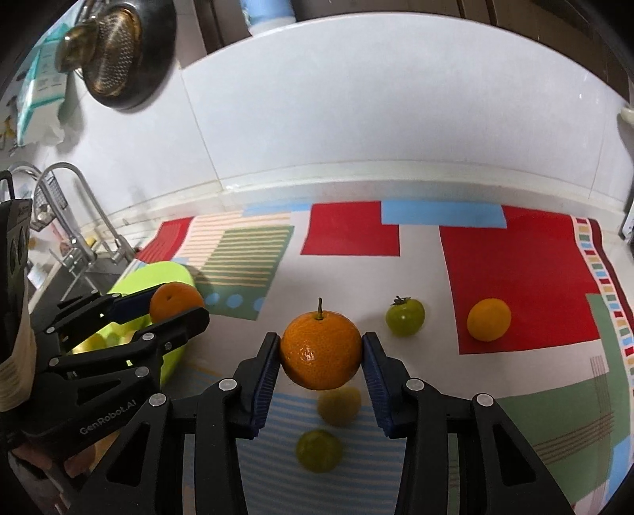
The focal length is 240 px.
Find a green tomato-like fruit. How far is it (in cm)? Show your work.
Pixel: (404, 317)
Edges: (395, 336), (414, 299)
Size in the image = sqrt((414 - 395)**2 + (336 - 299)**2) = 42 px
True size ~ 3.0 cm
Depth = focal length * true size / size in the image = 240 * 3.0 / 42 = 17.1 cm
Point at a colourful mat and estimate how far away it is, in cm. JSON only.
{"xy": [527, 277], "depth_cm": 17.7}
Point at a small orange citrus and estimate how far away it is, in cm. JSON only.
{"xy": [489, 319], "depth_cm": 14.1}
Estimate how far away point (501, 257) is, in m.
0.200
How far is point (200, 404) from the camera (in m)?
0.062
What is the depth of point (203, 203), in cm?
34.6
